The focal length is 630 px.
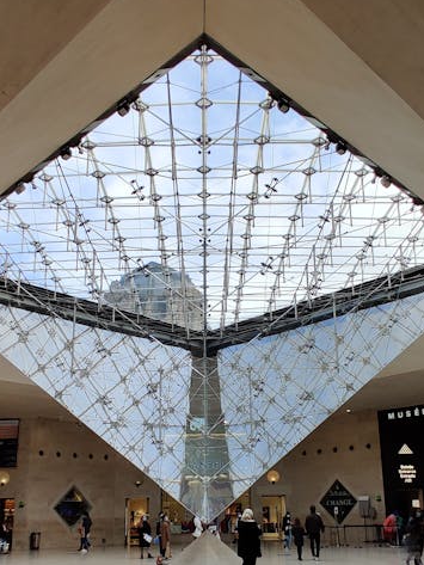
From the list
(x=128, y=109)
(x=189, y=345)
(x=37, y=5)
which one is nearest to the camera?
(x=37, y=5)

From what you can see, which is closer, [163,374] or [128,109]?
[128,109]

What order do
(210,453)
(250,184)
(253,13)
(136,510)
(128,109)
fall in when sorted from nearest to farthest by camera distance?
(253,13) → (128,109) → (250,184) → (210,453) → (136,510)

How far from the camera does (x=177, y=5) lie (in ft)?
26.8

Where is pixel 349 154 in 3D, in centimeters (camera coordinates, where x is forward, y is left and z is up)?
(1323, -278, 254)

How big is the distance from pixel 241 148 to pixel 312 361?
935cm

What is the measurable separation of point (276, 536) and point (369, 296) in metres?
14.5

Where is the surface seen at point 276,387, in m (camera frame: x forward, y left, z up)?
(21.18, -2.18, -3.59)

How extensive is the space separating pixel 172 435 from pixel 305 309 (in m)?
6.37

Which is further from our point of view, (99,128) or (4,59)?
(99,128)

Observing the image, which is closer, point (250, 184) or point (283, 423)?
point (250, 184)

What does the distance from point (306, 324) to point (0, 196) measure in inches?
470

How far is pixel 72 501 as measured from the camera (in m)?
26.8

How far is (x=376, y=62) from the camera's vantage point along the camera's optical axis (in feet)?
22.9

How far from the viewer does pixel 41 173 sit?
13.3 meters

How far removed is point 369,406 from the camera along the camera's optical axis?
27401 mm

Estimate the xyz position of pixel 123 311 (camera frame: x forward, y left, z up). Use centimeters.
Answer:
(2102, 293, -100)

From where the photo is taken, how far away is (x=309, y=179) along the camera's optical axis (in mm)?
14734

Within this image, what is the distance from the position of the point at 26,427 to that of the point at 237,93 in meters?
19.5

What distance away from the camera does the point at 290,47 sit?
826 centimetres

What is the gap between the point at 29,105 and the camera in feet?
26.7

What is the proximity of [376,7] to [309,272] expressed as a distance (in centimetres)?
1386

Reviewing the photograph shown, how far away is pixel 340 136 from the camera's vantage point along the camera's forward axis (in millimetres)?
11878
